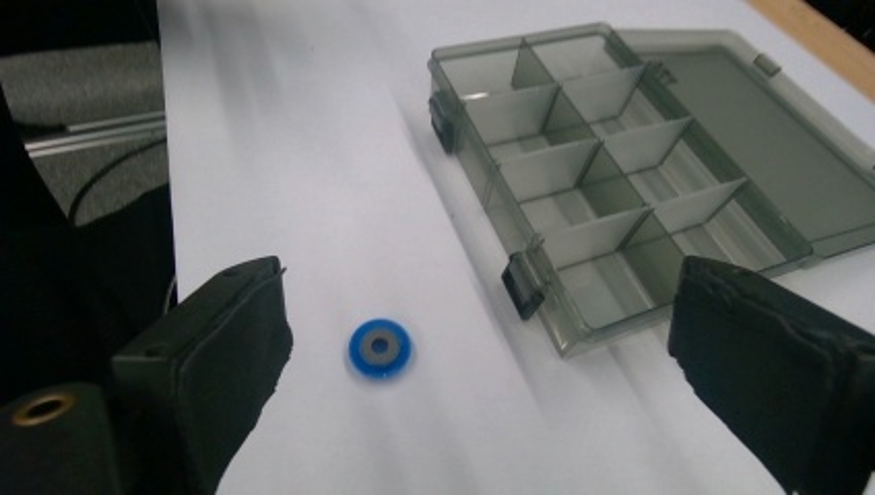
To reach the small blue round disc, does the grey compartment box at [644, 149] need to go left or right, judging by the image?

left

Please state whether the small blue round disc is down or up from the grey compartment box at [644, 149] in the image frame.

down

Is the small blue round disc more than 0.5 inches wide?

Yep.

